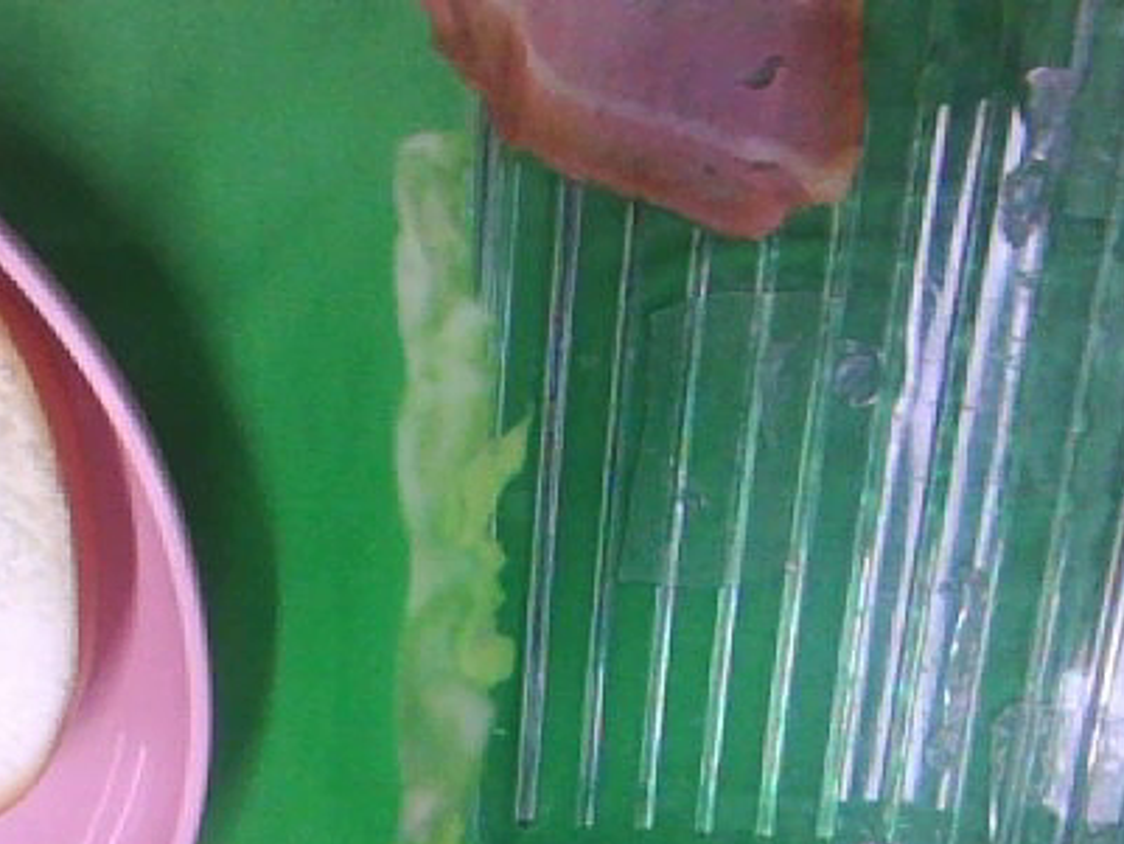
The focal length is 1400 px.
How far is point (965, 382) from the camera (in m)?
0.240
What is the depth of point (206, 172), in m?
0.234
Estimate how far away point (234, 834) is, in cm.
27.0
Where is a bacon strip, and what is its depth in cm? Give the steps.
Pixel: (716, 110)
Opposite edges: (494, 119), (864, 119)
Apparent size = 864 − 494 = 370 px
Physical size ≈ 5.8 cm
Distance from the camera = focal length × physical size / apparent size = 1400 × 5.8 / 370 = 21.9 cm
